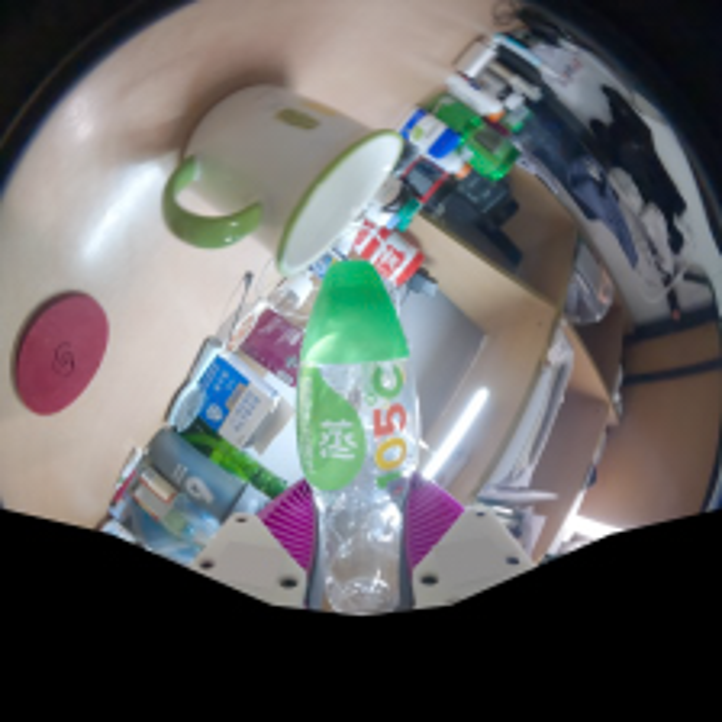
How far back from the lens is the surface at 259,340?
0.496 m.
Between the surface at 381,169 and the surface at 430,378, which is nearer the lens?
The surface at 381,169.
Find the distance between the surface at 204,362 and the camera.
0.350 m.
